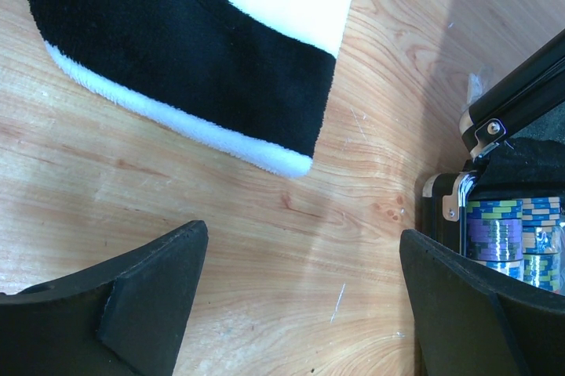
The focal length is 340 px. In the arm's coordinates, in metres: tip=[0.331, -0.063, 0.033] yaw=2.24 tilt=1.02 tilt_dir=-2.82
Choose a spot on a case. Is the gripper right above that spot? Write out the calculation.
Case: pixel (545, 135)
Where the gripper would land: (278, 230)
Offset right in the picture ≈ 0.157 m
Offset up in the picture ≈ 0.060 m
Picture right, in the arm's axes = (cos(yaw), sin(yaw)) = (cos(2.24), sin(2.24)) = (-0.620, 0.784)
Picture up, in the arm's axes = (-sin(yaw), cos(yaw)) = (-0.784, -0.620)
Move = offset right × picture right + offset up × picture up = 0.157 × (-0.620, 0.784) + 0.060 × (-0.784, -0.620) = (-0.144, 0.086) m
Target = tip + move = (0.331, -0.063) + (-0.144, 0.086) = (0.187, 0.023) m
Distance to move = √((-0.144)² + 0.086²) = 0.168 m
Lined up (within 0.02 m)? 0.168 ≥ 0.02, so no
